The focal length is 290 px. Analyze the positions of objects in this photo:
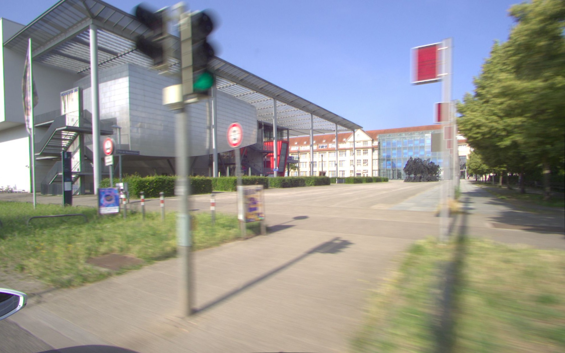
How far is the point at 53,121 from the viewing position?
113 ft

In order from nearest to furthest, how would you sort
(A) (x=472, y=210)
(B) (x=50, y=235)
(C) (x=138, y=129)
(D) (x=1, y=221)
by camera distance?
(B) (x=50, y=235) < (D) (x=1, y=221) < (A) (x=472, y=210) < (C) (x=138, y=129)

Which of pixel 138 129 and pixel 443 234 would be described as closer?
pixel 443 234

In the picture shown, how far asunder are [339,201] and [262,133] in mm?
42660

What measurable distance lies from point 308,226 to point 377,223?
215 centimetres

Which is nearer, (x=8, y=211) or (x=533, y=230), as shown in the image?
(x=533, y=230)

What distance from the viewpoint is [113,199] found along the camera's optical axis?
33.8ft

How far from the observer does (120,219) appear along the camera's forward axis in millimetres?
10014

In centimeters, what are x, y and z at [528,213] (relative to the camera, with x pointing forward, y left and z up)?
(1017, -863, -108)

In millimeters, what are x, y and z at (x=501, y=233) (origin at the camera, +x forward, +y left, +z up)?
(7117, -5391, -1230)

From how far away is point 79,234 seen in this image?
722cm

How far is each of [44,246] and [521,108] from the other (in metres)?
14.2

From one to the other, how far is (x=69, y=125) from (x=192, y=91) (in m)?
36.0

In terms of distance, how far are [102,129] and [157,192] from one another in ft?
51.2

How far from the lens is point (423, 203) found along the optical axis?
47.5 ft

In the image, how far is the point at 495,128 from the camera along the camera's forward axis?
554 inches

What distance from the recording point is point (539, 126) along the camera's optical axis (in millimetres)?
8987

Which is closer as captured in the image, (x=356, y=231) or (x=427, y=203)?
(x=356, y=231)

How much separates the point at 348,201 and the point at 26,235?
1338cm

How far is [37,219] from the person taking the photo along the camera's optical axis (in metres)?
9.79

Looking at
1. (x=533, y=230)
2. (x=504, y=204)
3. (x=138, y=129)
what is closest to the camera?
(x=533, y=230)

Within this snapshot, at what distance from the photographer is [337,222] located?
9283 millimetres

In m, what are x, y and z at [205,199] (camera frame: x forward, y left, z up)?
(20.07, 5.38, -1.15)
